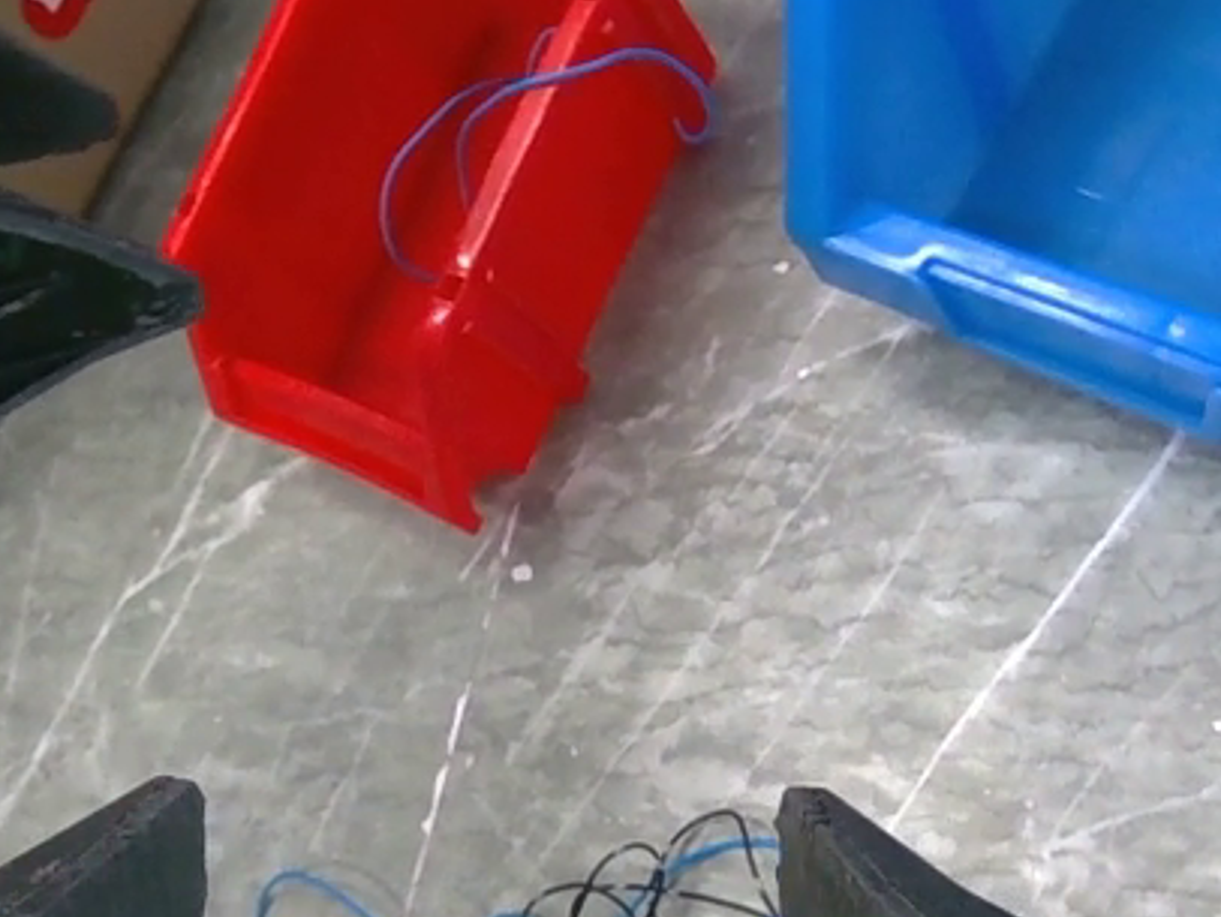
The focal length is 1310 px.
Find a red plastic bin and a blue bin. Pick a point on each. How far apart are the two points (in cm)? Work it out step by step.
Red plastic bin: at (461, 371), depth ~ 36.6 cm
Blue bin: at (1180, 151), depth ~ 33.8 cm
Difference across the image ~ 19.6 cm
Depth difference = 36.6 - 33.8 = 2.8 cm
Total distance = sqrt(difference across the image**2 + depth difference**2) = sqrt(19.6**2 + 2.8**2) = 19.8 cm
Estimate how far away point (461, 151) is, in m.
0.458
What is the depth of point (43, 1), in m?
0.483
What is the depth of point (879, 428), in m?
0.366
